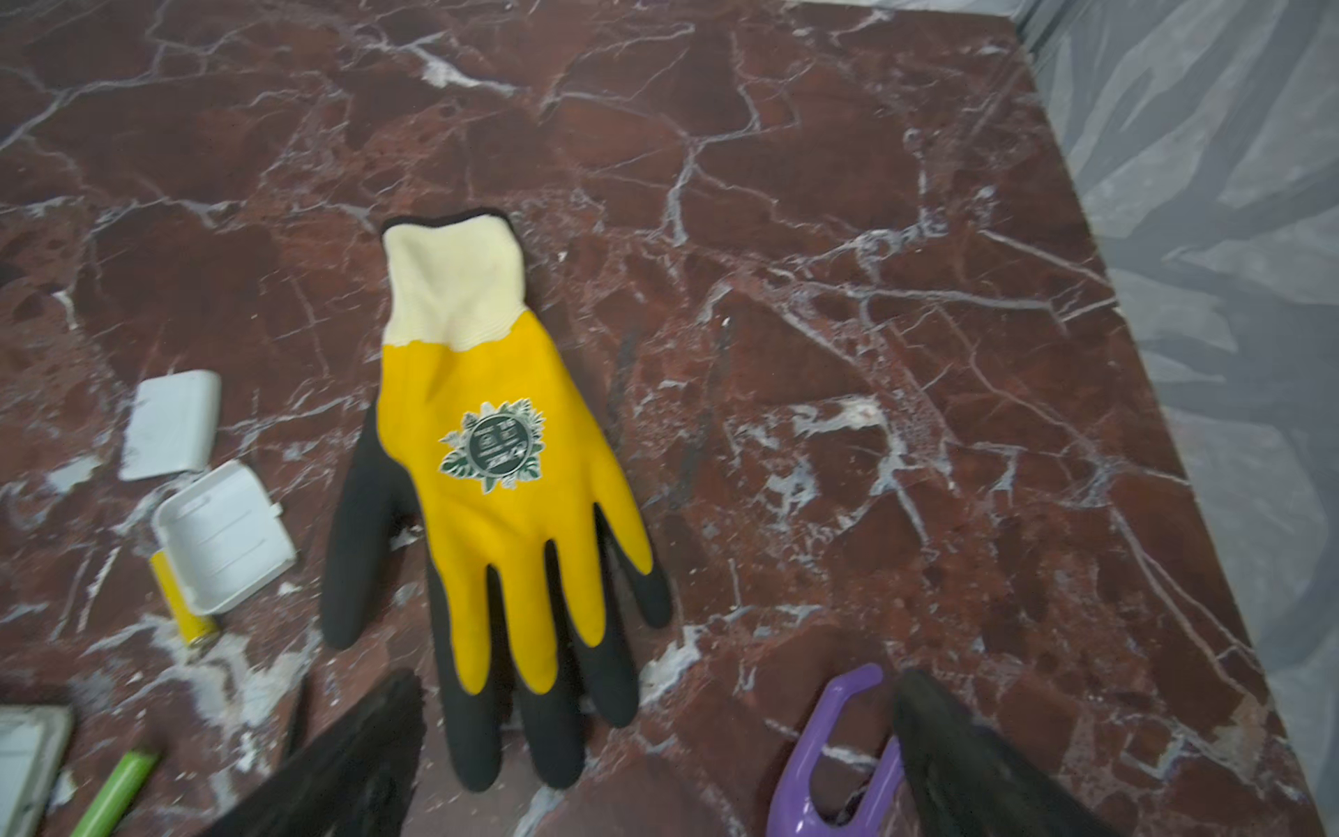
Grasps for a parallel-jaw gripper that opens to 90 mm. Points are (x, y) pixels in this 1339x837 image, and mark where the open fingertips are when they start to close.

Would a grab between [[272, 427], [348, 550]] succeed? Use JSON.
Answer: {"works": false, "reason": "misses"}

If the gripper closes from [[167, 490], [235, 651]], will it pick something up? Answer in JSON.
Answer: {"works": true}

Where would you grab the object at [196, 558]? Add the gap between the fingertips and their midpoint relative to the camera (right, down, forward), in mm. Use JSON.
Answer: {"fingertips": [[156, 498], [285, 615]], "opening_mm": 83, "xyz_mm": [-192, 55, 209]}

